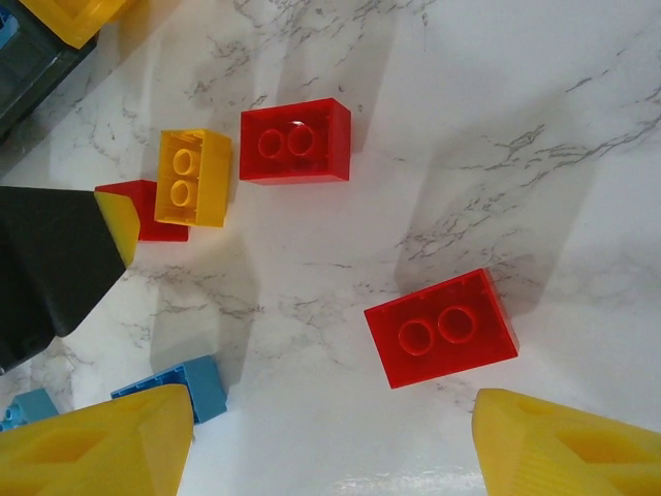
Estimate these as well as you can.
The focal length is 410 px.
1. Quick one: left or right to back the gripper off from the yellow lego at x=196, y=155? Answer in JSON.
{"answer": "right"}
2. Compared with the red lego at x=448, y=328, is the yellow lego at x=196, y=155 down or up in the picture? Answer in JSON.
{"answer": "up"}
3. Compared with the red lego at x=448, y=328, is the yellow lego at x=196, y=155 on the right or the left in the picture? Answer in JSON.
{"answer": "left"}
4. Which horizontal direction in the frame leads the red lego at x=448, y=328 to the blue lego at x=198, y=374? Answer in JSON.
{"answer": "left"}
5. Measured from the yellow lego at x=196, y=155, is the blue lego at x=198, y=374 up or down in the camera frame? Answer in JSON.
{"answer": "down"}
